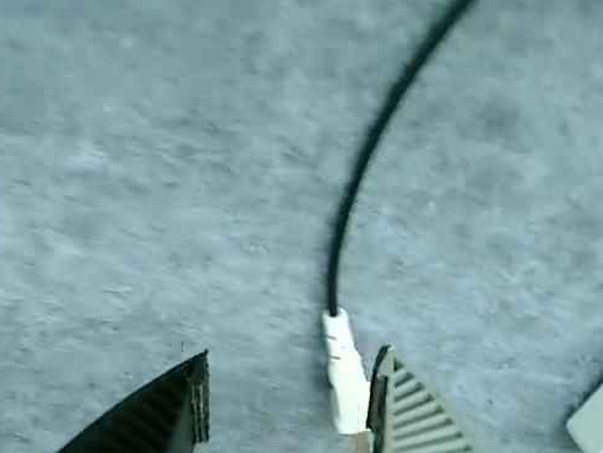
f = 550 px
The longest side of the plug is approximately 42 millimeters.
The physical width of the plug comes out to 11 millimeters.
